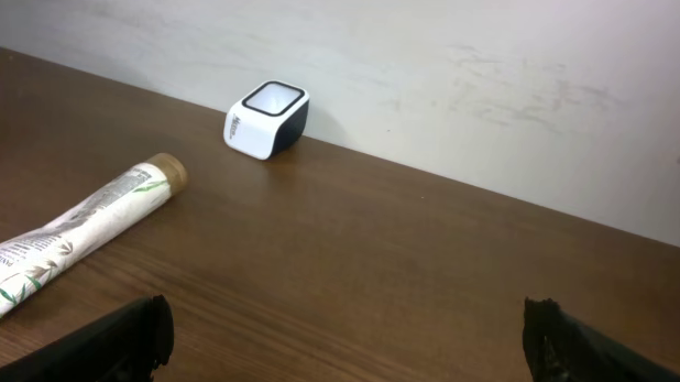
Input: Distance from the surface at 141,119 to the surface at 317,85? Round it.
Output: 29 cm.
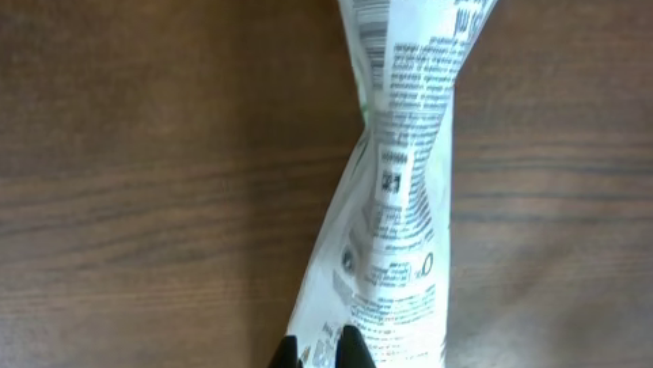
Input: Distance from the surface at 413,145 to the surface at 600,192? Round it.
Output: 13 cm.
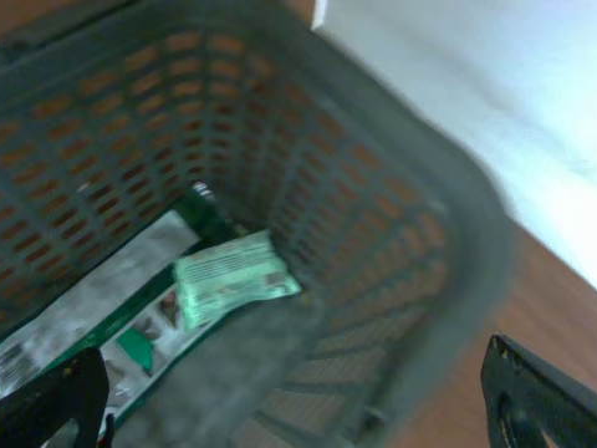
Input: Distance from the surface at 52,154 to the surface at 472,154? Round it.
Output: 30 cm.
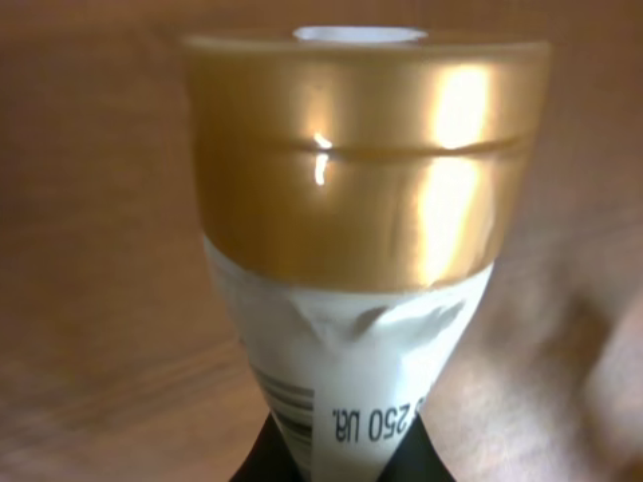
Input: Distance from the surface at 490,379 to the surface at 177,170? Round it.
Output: 33 cm.
